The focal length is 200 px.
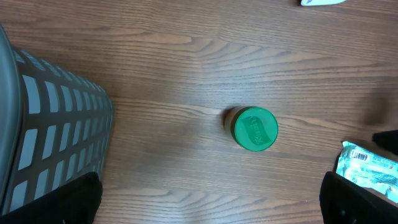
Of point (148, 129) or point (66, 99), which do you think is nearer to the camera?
point (66, 99)

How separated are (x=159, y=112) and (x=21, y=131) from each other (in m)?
0.27

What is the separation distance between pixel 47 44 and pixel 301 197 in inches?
21.53

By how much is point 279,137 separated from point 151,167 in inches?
9.64

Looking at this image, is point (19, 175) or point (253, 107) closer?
point (19, 175)

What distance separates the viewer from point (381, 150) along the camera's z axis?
0.39 m

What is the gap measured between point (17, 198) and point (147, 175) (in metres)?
0.25

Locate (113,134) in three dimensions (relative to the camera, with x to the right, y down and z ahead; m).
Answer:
(-0.156, 0.040, 0.365)

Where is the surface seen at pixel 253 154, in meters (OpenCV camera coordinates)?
(0.102, 0.078, 0.381)

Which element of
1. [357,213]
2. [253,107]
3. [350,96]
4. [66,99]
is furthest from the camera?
[350,96]

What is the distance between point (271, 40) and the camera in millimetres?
373

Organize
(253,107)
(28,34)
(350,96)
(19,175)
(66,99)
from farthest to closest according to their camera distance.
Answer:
(350,96) → (28,34) → (253,107) → (66,99) → (19,175)

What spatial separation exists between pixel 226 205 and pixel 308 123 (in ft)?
0.73

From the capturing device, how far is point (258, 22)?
37.1 cm

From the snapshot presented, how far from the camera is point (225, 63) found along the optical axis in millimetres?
370

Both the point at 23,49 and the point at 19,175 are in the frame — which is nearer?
the point at 19,175

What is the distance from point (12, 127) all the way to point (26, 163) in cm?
5.0

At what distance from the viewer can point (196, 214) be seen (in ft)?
1.25

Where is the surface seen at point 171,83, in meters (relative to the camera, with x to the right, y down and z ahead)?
(-0.051, -0.052, 0.367)

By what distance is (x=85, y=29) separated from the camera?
354mm

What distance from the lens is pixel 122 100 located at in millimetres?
363

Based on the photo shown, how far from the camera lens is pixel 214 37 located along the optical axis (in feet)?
1.21

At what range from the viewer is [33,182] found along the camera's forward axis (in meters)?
0.14
